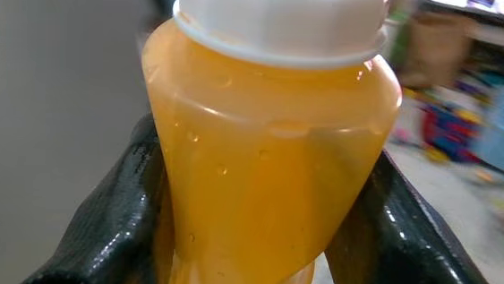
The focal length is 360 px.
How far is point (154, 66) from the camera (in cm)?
6.1
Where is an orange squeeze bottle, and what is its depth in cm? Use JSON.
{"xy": [267, 167], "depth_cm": 5.6}
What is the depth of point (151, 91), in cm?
6.1
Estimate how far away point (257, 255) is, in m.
0.07
